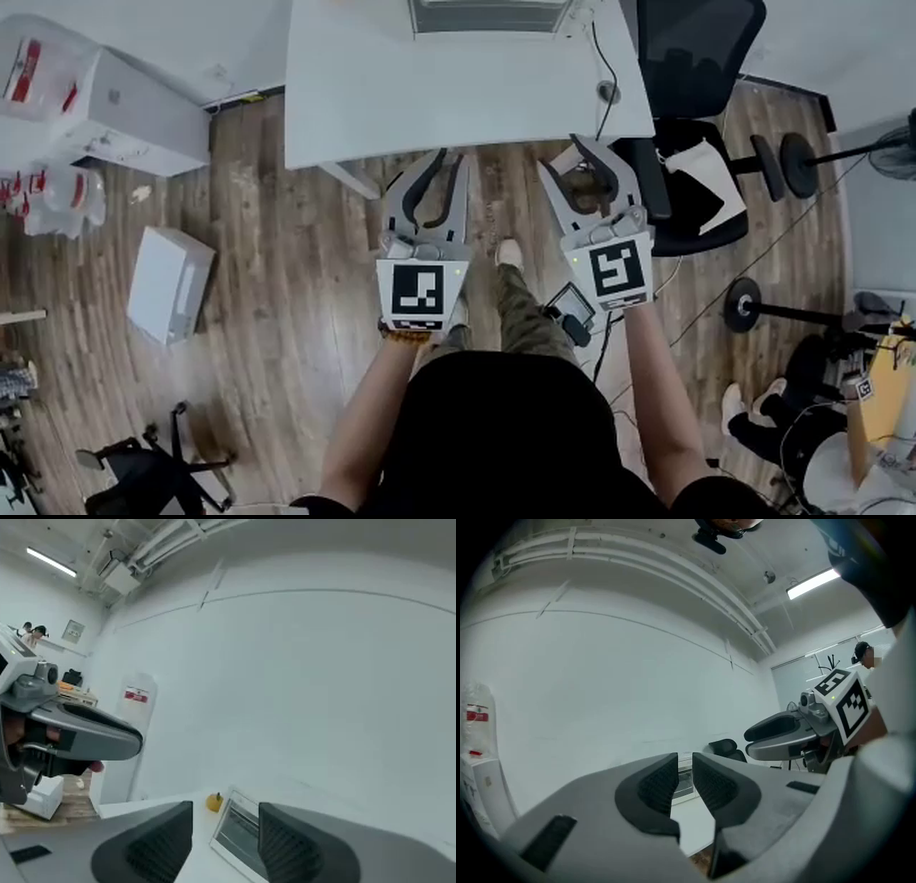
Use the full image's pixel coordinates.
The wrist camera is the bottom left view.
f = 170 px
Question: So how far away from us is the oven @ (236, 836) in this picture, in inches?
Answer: 18 in

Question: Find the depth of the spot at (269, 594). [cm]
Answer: 111 cm

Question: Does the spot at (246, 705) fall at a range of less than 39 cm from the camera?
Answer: no

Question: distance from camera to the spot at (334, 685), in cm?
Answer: 74 cm

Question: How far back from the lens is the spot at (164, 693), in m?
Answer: 1.43 m

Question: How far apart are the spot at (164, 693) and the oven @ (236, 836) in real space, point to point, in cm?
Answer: 125 cm

